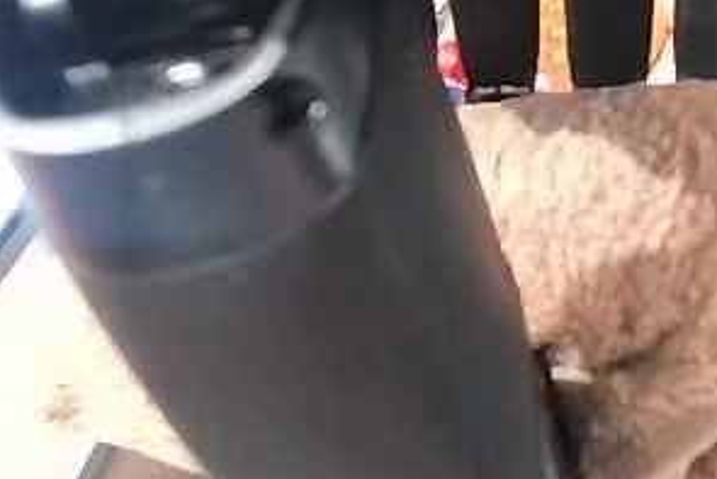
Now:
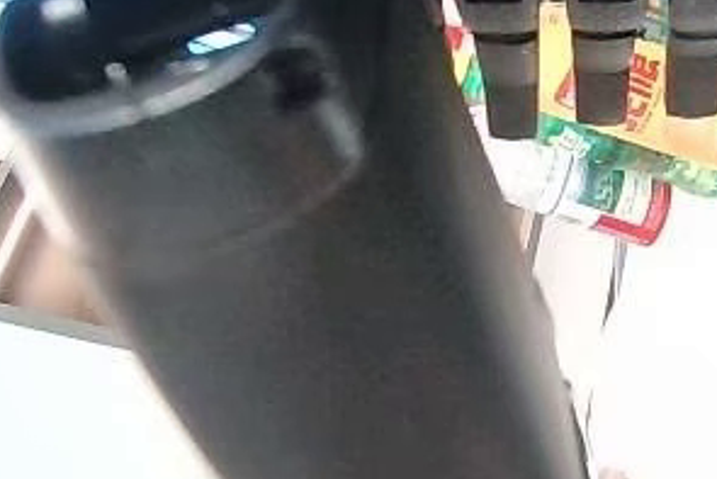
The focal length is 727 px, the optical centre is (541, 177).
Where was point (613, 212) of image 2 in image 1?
hidden
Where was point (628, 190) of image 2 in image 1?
hidden
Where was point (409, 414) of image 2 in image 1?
on the gripper
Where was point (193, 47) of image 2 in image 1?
moved
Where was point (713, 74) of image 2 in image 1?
moved
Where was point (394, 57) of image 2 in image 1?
on the gripper
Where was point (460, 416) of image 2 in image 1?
on the gripper
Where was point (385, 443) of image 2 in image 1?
on the gripper
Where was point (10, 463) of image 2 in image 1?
out of view
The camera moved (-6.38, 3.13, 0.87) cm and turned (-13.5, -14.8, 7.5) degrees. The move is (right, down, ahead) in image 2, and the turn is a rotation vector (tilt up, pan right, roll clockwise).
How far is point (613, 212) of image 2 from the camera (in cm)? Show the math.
Match in image 1: hidden, so can't triangulate
Depth ≈ 54.5 cm
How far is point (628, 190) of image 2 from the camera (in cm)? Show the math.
Match in image 1: hidden, so can't triangulate
Depth ≈ 54.1 cm
